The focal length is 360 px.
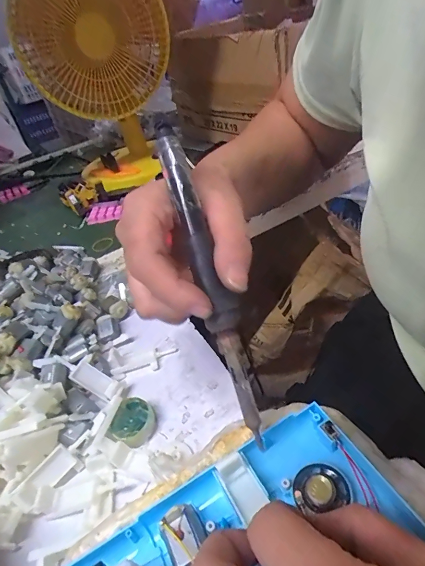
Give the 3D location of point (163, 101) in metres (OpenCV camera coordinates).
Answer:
(-0.101, -0.374, 0.734)

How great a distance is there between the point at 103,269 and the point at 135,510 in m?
0.28

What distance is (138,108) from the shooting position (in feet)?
1.88

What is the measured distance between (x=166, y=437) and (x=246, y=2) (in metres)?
1.64

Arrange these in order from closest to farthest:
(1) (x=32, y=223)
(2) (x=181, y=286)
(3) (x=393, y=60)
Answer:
(2) (x=181, y=286) → (3) (x=393, y=60) → (1) (x=32, y=223)

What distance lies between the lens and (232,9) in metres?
1.49

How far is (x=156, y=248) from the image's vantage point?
182 mm

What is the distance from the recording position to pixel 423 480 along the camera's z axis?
19.2 centimetres

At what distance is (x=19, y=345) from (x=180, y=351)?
138 mm

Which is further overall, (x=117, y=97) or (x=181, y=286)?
(x=117, y=97)

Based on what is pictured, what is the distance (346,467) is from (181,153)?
199mm

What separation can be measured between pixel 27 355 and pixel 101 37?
476 millimetres

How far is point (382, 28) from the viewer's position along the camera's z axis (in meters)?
0.21

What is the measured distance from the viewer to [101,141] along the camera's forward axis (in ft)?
2.93

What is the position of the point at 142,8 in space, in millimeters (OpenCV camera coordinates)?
(-98, -385, 500)

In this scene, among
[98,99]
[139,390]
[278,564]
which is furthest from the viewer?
[98,99]

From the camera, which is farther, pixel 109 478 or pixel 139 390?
pixel 139 390

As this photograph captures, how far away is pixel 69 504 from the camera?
23.7 cm

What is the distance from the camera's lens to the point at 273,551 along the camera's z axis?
0.13 m

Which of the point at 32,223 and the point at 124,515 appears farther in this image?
the point at 32,223

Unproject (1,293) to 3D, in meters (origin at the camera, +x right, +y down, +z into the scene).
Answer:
(-0.219, 0.010, 0.368)

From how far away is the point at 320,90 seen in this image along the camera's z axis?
0.28m

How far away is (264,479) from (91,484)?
12.3 cm
